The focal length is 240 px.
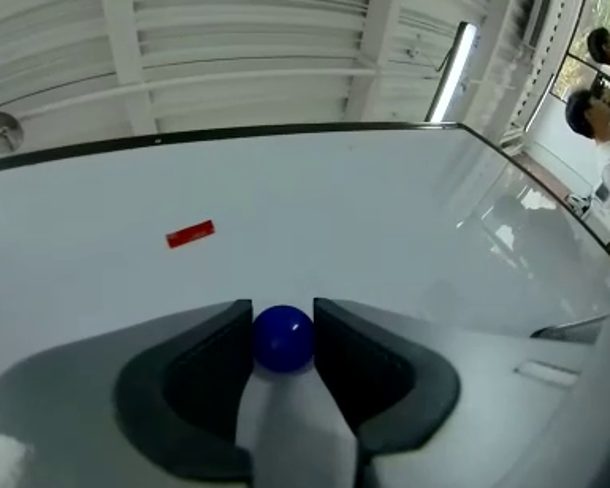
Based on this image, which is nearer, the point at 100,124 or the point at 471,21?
the point at 100,124

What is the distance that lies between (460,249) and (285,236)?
0.417 feet

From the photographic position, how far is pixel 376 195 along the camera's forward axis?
0.561ft

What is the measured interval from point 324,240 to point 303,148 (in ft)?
0.288

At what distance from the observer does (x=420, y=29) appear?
4.332ft

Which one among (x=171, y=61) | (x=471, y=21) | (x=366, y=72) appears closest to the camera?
(x=171, y=61)

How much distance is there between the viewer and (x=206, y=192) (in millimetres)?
140

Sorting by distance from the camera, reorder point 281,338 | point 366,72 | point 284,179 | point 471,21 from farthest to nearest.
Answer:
1. point 471,21
2. point 366,72
3. point 284,179
4. point 281,338

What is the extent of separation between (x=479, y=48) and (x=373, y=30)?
178.4 centimetres

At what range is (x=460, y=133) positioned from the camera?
14.32 inches

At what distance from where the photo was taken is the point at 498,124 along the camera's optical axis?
3.059m

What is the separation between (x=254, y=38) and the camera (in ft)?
3.164

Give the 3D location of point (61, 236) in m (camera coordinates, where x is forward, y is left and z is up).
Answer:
(0.114, 0.159, -0.006)

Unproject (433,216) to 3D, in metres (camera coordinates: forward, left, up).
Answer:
(0.173, -0.098, 0.018)

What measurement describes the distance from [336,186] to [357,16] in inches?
66.44

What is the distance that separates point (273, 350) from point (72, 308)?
0.111 m

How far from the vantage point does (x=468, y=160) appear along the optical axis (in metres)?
0.305

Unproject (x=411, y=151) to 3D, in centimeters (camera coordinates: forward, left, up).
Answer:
(27.4, -13.6, 11.1)

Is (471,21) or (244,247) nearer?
(244,247)

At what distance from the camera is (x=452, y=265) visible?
0.517 ft

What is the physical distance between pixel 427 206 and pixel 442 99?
2.008 meters

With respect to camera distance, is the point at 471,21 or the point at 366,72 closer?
the point at 366,72

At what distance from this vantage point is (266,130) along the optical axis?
196mm
